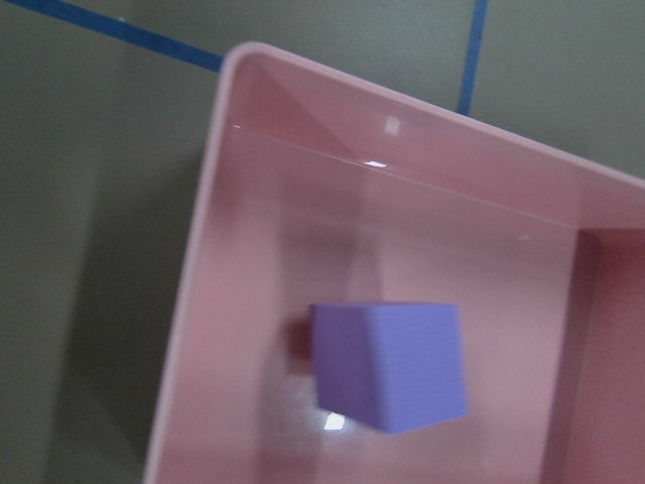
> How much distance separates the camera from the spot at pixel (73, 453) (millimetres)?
Somewhere near 267 mm.
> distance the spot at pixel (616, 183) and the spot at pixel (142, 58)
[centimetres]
It comes to 28.0 cm.
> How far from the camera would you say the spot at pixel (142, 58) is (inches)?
Around 10.9 in.
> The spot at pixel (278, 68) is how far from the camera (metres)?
About 0.198 m.
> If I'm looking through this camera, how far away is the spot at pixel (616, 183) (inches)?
It's 10.2 in away.
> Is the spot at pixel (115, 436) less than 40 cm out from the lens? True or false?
True
